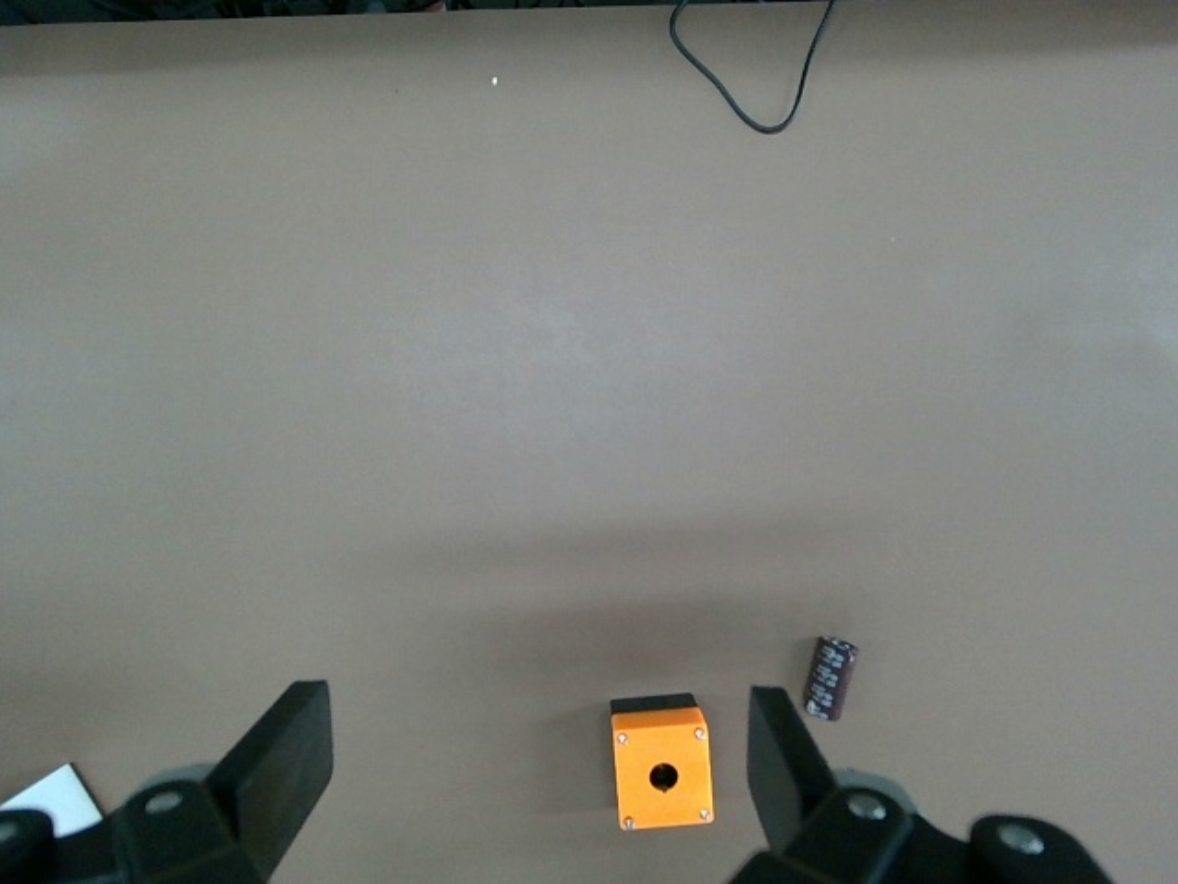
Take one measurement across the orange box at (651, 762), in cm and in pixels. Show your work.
True size: about 7.3 cm
Edges: (614, 765), (710, 758)
Apparent size = sqrt((710 - 614)^2 + (765 - 758)^2) = 96 px
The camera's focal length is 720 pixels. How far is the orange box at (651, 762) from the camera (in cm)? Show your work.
Distance = focal length * true size / apparent size = 720 * 7.3 / 96 = 54.8 cm
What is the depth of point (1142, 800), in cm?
61.3
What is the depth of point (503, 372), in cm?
58.6
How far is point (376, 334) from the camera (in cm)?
58.2
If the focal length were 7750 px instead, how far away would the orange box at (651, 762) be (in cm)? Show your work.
Distance = focal length * true size / apparent size = 7750 * 7.3 / 96 = 589.3 cm
